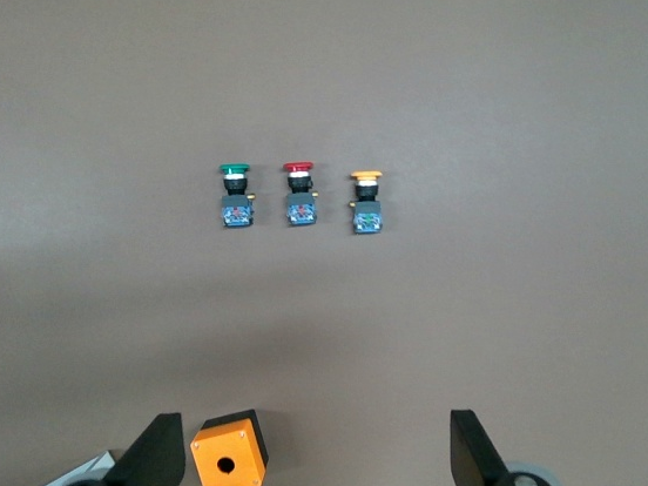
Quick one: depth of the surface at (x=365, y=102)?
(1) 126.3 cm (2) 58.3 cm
2
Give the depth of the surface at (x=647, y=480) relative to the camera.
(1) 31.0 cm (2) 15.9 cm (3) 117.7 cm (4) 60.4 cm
4
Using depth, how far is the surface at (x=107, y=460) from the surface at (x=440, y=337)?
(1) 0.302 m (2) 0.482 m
2
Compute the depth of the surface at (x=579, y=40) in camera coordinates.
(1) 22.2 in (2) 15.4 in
1
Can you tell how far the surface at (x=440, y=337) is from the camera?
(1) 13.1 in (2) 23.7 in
2
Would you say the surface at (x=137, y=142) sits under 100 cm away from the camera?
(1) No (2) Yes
2
